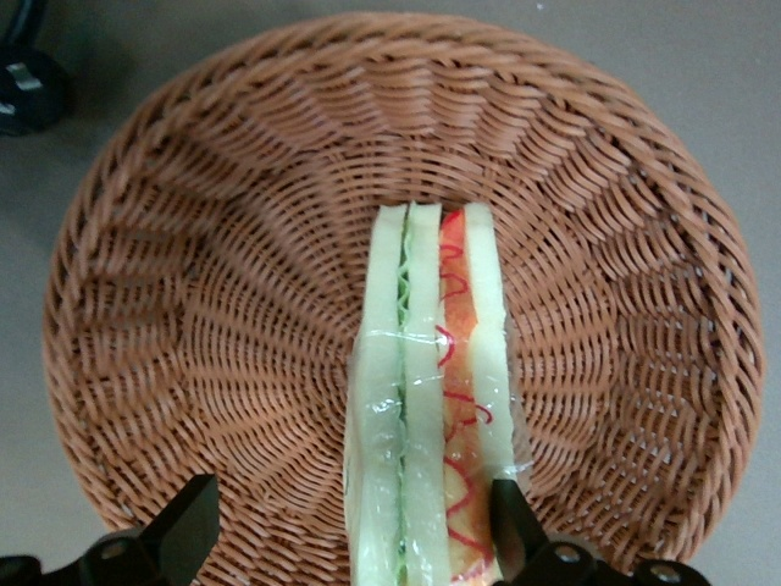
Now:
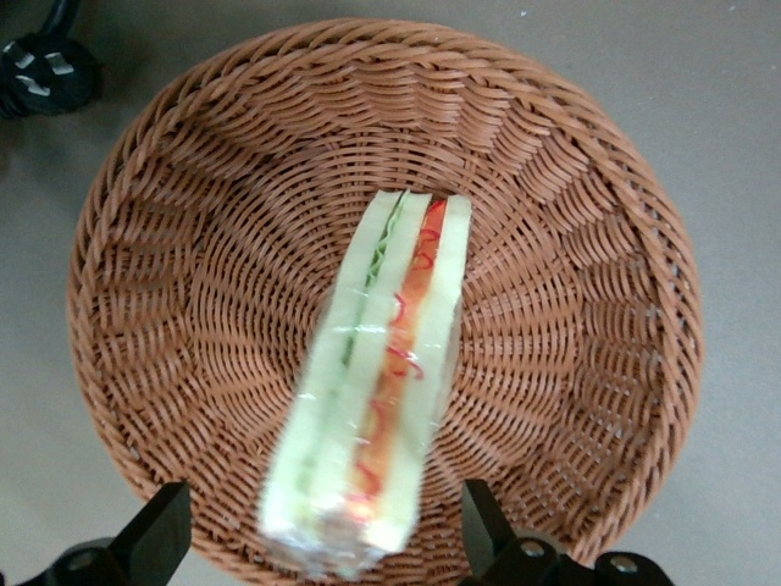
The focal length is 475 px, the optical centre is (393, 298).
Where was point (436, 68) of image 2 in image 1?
[457, 66]
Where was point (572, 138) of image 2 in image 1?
[613, 138]
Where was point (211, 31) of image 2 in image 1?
[195, 36]
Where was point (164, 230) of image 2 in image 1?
[151, 258]
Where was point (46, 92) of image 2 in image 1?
[10, 109]
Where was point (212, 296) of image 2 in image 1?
[208, 328]
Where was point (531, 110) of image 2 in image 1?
[565, 108]
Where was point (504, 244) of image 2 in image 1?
[531, 257]
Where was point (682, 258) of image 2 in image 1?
[738, 264]
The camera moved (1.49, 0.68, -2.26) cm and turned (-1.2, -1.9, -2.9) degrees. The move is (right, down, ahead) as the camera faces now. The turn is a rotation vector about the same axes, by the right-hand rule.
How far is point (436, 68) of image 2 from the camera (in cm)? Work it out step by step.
Same point in image 1: (457, 66)
Lens distortion: small
Corrected for the turn = (457, 66) rotated by (1.2, 1.9, 2.9) degrees = (486, 56)
Disparity in x = 486 - 436 = 50 px
Pixels from centre = 486 - 393 = 93 px
Depth = (focal length * move right - pixels from centre * move ahead) / disparity = (475 * 1.49 - 93 * (-2.26)) / 50 = (707.75 - (-210.18)) / 50 = 917.93 / 50 = 18.4 cm
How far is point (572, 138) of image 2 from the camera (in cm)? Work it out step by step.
Same point in image 1: (613, 138)
Lens distortion: small
Corrected for the turn = (613, 138) rotated by (1.2, 1.9, 2.9) degrees = (642, 136)
Disparity in x = 642 - 572 = 70 px
Pixels from centre = 642 - 393 = 249 px
Depth = (focal length * move right - pixels from centre * move ahead) / disparity = (475 * 1.49 - 249 * (-2.26)) / 70 = (707.75 - (-562.74)) / 70 = 1270.49 / 70 = 18.1 cm
